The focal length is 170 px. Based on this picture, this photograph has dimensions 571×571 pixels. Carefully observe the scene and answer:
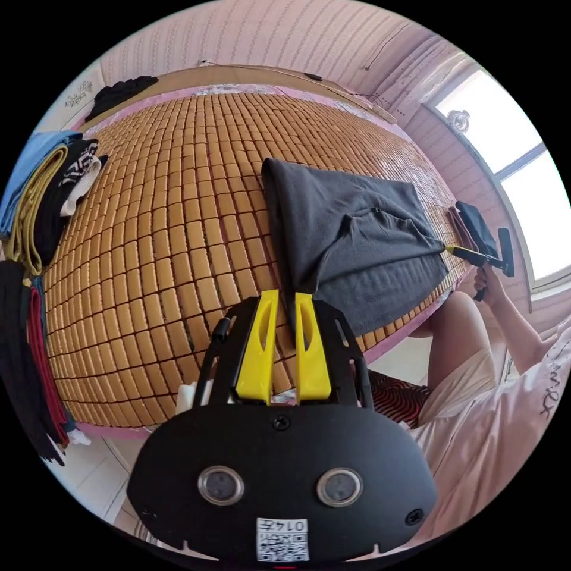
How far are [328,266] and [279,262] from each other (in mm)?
75

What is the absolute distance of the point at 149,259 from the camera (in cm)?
18.9

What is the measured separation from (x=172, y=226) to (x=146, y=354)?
186 millimetres

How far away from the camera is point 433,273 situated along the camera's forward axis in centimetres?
34.0

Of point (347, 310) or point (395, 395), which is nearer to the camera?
point (347, 310)

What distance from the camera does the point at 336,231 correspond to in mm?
266

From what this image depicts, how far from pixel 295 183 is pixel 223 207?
0.395 feet

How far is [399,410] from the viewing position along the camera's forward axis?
30.8 cm

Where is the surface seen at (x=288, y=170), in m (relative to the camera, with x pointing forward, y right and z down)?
(0.241, 0.002, -0.204)

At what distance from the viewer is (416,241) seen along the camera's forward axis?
0.343m

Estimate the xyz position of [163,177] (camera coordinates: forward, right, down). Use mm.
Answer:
(212, -227, -207)

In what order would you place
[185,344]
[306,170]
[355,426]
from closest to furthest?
[355,426], [185,344], [306,170]

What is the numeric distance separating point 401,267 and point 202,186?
0.418 metres

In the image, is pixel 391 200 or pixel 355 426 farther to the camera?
pixel 391 200

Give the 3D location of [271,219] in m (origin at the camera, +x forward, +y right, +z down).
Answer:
(0.240, -0.024, -0.108)

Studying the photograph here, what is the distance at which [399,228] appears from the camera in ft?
1.094

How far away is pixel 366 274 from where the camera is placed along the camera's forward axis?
27.3 cm

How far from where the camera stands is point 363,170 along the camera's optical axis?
14.44 inches

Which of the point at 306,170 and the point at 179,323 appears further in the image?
the point at 306,170

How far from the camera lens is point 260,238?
0.240 meters

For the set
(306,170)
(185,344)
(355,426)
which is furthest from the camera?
(306,170)

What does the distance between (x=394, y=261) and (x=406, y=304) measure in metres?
0.093

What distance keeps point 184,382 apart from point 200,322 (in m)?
0.084
